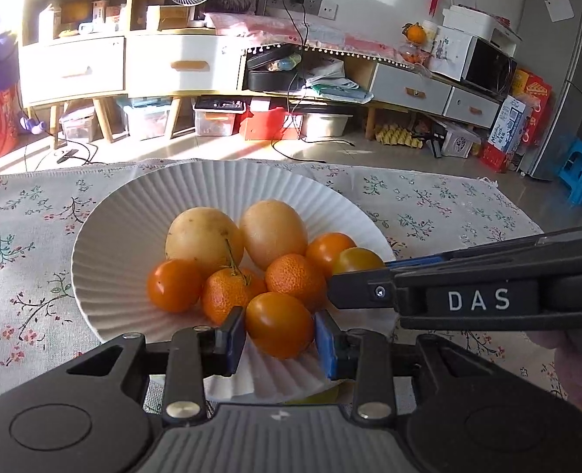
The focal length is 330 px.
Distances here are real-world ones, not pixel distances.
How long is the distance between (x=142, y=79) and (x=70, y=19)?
0.303 metres

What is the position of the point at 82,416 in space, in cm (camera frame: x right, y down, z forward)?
(-4.2, 3.7, 4.8)

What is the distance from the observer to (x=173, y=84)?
739mm

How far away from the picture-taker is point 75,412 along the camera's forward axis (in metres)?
0.049

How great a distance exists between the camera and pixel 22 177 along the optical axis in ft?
0.662

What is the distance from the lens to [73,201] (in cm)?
19.5

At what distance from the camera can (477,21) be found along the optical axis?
87.6 centimetres

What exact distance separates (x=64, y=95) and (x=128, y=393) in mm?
879

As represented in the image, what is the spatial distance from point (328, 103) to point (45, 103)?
2.721 feet

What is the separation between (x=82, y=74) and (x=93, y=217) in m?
0.741

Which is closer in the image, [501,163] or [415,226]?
[415,226]

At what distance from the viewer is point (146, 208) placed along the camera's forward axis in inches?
6.92

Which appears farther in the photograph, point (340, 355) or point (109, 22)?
point (109, 22)

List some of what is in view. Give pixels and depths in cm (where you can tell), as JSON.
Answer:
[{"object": "orange tomato-like fruit", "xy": [279, 324], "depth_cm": 11.4}, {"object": "greenish fruit", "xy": [311, 398]}, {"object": "white ribbed plate", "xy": [116, 248], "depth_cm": 14.7}]

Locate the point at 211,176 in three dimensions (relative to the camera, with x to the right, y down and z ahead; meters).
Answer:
(-0.053, -0.040, 0.209)

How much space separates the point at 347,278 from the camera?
133 mm

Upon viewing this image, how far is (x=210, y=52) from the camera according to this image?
710 millimetres

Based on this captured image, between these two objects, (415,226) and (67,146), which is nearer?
(415,226)
